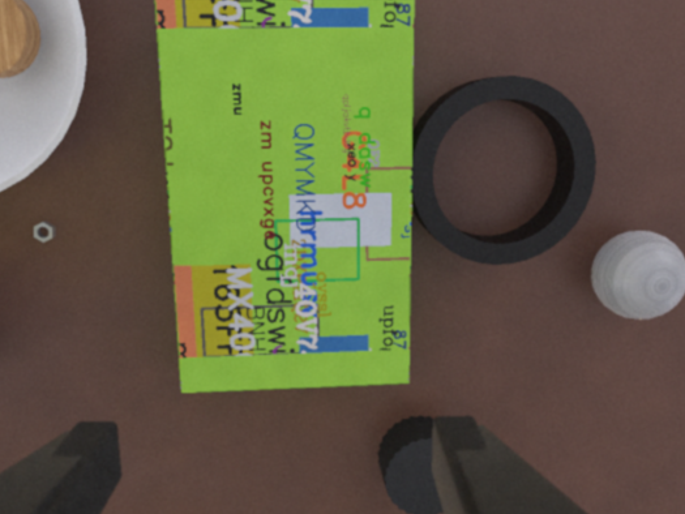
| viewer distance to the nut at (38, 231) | 36.2 cm |
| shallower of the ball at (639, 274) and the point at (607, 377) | the ball at (639, 274) |
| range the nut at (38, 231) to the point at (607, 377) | 34.1 cm |
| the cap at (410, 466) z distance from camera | 38.3 cm |
